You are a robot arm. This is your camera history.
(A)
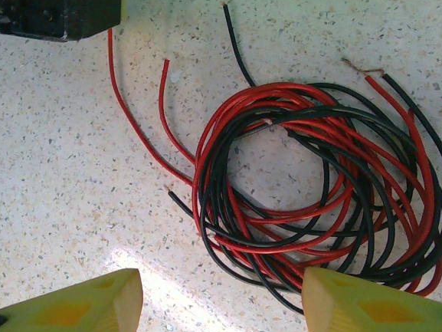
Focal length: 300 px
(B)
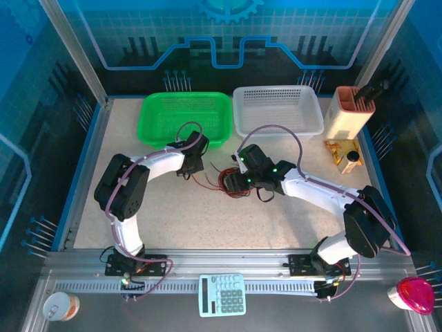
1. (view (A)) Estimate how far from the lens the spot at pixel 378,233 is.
17.4 cm
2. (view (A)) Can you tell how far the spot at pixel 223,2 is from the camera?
21.8 cm
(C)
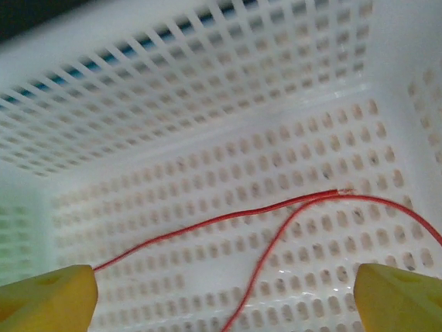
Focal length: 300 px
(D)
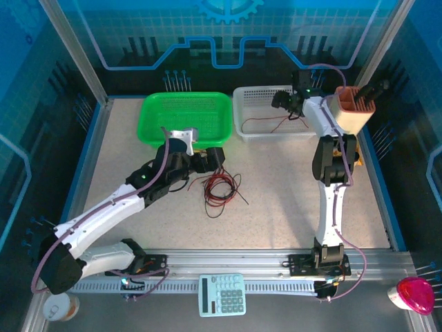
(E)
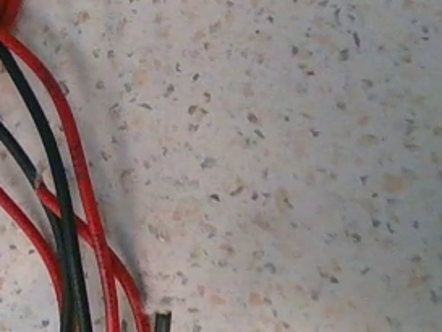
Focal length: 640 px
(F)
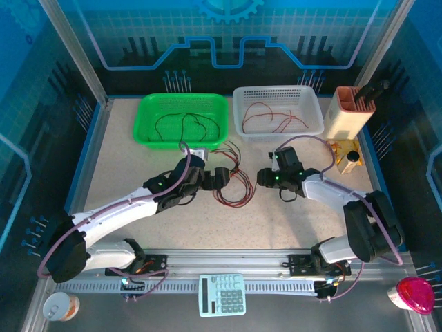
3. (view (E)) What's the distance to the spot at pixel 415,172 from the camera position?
13.2 cm
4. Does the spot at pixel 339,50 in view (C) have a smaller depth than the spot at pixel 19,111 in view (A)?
yes
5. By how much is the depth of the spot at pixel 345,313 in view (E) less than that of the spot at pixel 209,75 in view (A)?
7.7 cm
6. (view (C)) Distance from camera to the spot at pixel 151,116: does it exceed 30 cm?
no
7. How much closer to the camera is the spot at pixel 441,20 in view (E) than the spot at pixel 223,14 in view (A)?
8.6 cm
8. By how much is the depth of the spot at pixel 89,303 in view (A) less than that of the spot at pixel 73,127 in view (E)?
9.0 cm
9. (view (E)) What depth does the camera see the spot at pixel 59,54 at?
16.6 cm
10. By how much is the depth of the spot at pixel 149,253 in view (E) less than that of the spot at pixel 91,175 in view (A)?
7.2 cm
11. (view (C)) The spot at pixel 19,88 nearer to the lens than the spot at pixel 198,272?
yes
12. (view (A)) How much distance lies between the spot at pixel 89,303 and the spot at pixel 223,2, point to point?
21.5 cm
